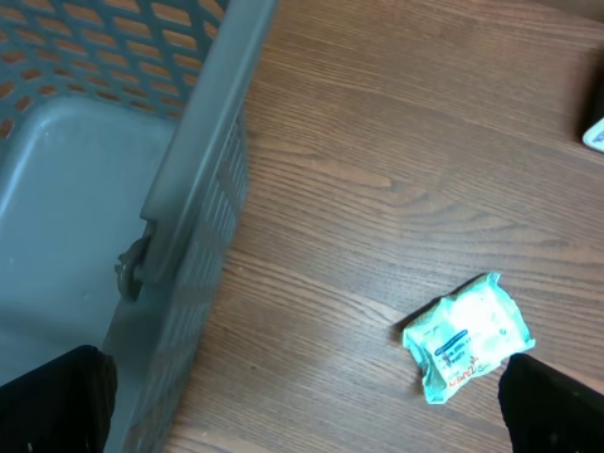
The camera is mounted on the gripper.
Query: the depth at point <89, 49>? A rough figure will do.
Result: Approximately 0.31m.
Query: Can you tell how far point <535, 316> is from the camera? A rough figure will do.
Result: Roughly 0.39m from the viewpoint.
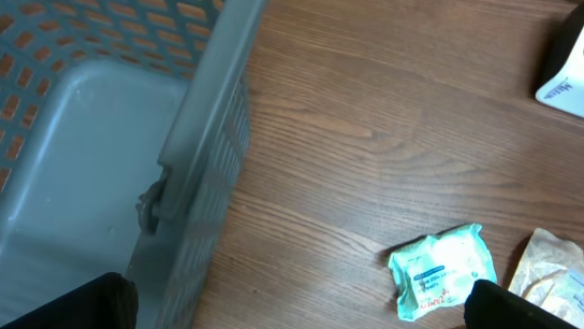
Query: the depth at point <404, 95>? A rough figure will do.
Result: Approximately 0.42m.
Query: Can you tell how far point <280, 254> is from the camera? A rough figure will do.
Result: Roughly 0.39m from the viewpoint.
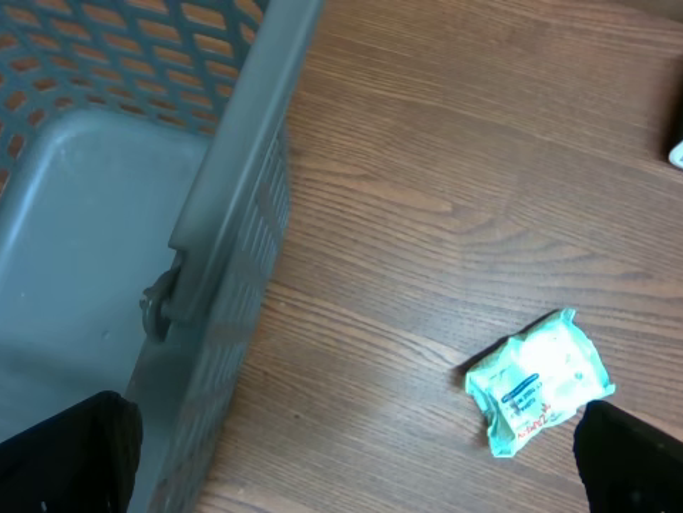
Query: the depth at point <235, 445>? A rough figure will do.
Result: Approximately 0.38m.
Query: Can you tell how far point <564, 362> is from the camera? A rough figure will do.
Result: Roughly 0.36m from the viewpoint.
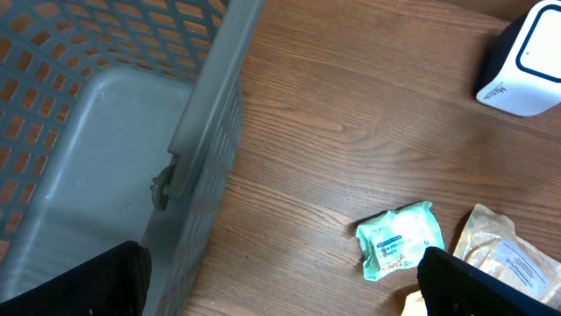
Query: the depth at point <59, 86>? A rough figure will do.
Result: Approximately 0.35m.
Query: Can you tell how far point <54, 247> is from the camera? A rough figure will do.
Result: Roughly 0.36m from the viewpoint.
